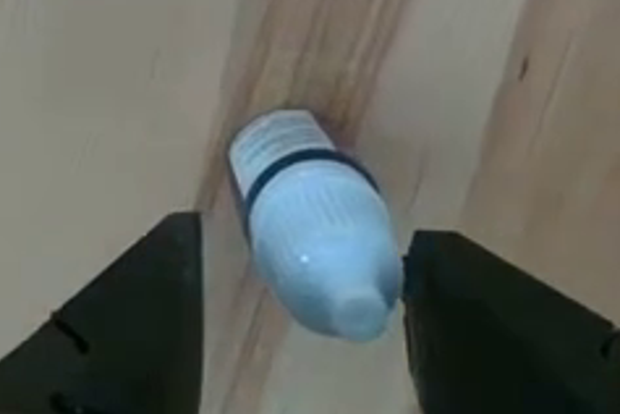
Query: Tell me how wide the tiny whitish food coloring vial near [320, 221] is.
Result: Approximately 0.7 inches.
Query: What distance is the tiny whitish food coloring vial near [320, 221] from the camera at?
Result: Approximately 3.9 inches.
